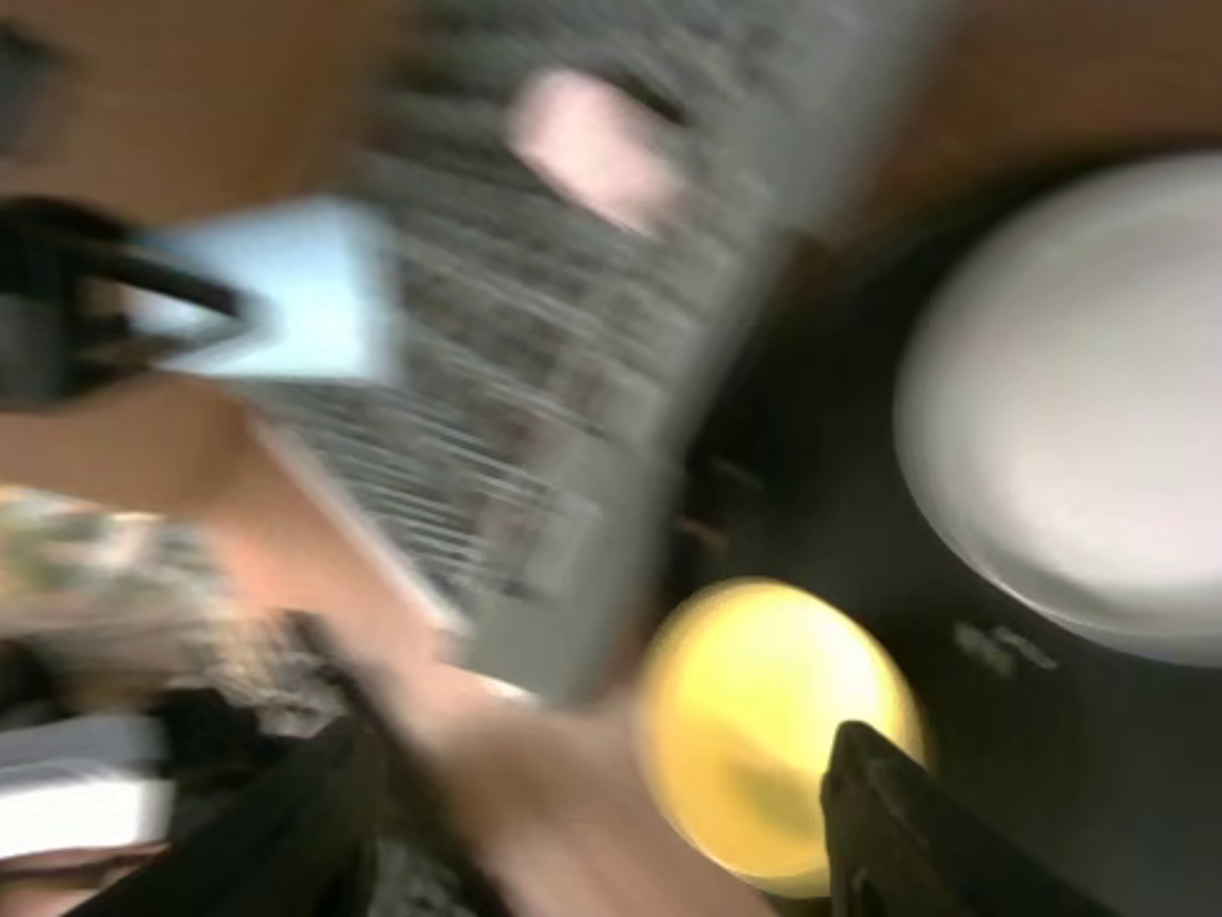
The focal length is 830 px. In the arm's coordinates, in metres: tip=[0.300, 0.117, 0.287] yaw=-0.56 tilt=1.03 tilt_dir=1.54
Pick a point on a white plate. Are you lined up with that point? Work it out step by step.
White plate: at (1159, 390)
Spot straight below the gripper: (1119, 797)
Error right in the picture ≈ 0.047 m
Error up in the picture ≈ 0.150 m
Picture right, in the arm's axes = (cos(yaw), sin(yaw)) = (cos(-0.56), sin(-0.56)) = (0.847, -0.531)
Picture up, in the arm's axes = (-sin(yaw), cos(yaw)) = (0.531, 0.847)
Move = error right × picture right + error up × picture up = 0.047 × (0.847, -0.531) + 0.150 × (0.531, 0.847) = (0.119, 0.102) m
New position = tip + move = (0.300, 0.117) + (0.119, 0.102) = (0.419, 0.219) m
Length of the move = √(0.119² + 0.102²) = 0.157 m
Lined up (within 0.02 m)? 0.157 ≥ 0.02, so no
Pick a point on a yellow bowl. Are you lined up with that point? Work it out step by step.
Yellow bowl: at (770, 671)
Spot straight below the gripper: (1119, 797)
Error right in the picture ≈ -0.135 m
Error up in the picture ≈ 0.057 m
Picture right, in the arm's axes = (cos(yaw), sin(yaw)) = (cos(-0.56), sin(-0.56)) = (0.847, -0.531)
Picture up, in the arm's axes = (-sin(yaw), cos(yaw)) = (0.531, 0.847)
Move = error right × picture right + error up × picture up = -0.135 × (0.847, -0.531) + 0.057 × (0.531, 0.847) = (-0.084, 0.120) m
New position = tip + move = (0.300, 0.117) + (-0.084, 0.120) = (0.216, 0.237) m
Length of the move = √((-0.084)² + 0.120²) = 0.146 m
Lined up (within 0.02 m)? 0.146 ≥ 0.02, so no
